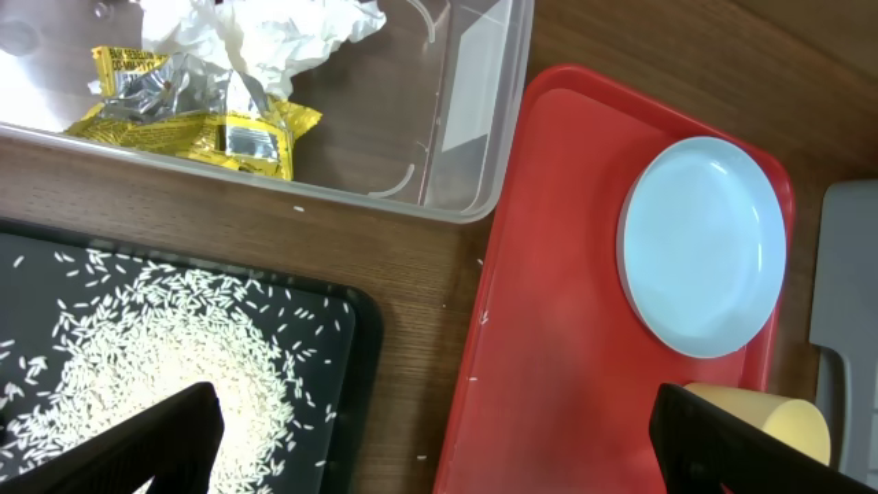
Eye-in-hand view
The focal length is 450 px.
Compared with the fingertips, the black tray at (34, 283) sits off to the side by 21.6cm left.
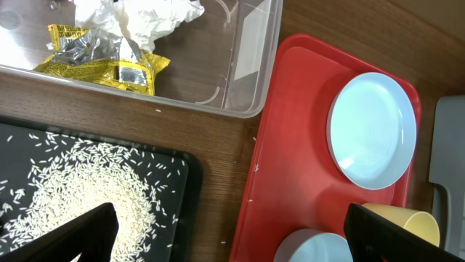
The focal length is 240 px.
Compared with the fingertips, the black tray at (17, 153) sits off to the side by 21.7cm left.
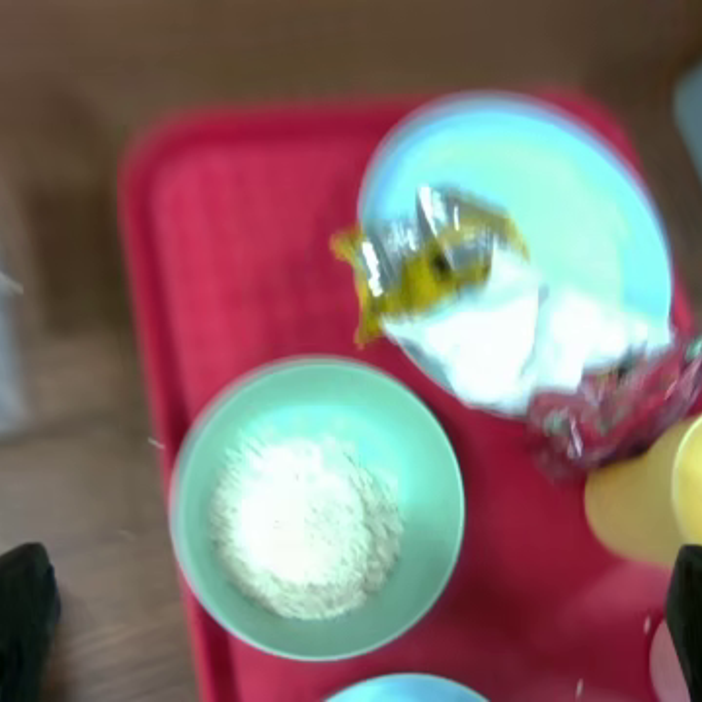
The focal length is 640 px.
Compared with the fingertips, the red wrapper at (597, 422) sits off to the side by 10.3cm right.
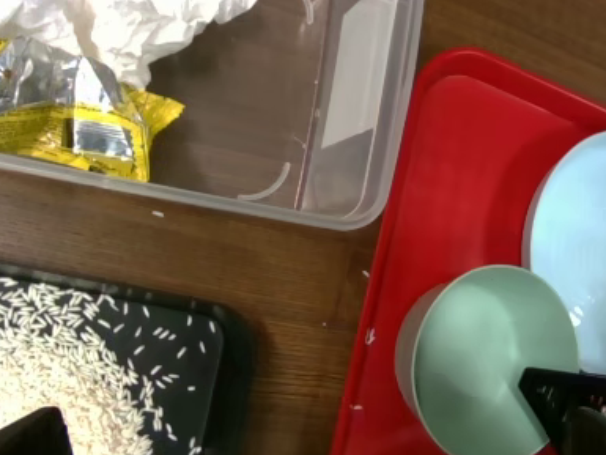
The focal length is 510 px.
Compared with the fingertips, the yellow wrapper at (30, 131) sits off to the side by 13.4cm left.
